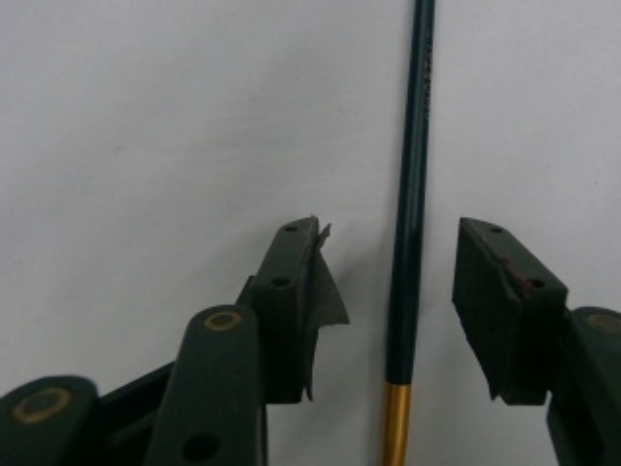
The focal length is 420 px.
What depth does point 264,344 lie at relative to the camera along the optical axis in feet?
0.240

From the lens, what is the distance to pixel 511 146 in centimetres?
11.4

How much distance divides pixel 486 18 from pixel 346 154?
0.053 meters

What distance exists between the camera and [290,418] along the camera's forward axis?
127mm

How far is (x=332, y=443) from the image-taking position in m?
0.126

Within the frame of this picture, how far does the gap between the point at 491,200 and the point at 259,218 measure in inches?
2.62

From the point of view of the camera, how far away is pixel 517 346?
69 millimetres

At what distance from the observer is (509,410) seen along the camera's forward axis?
4.72 inches

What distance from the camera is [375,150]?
0.386 ft

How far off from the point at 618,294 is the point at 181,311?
0.127 m

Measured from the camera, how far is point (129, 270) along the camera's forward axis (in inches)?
5.04

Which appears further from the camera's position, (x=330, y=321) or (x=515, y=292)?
(x=330, y=321)

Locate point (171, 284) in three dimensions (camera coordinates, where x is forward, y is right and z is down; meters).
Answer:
(0.127, -0.040, 0.015)

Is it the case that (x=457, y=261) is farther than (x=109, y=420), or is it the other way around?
(x=457, y=261)

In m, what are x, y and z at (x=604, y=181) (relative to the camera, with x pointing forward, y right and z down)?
(0.112, 0.083, -0.015)

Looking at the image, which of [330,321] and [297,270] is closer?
[297,270]

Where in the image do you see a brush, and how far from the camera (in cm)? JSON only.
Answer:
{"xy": [418, 117], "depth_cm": 11.4}

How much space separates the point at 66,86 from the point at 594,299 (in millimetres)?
163
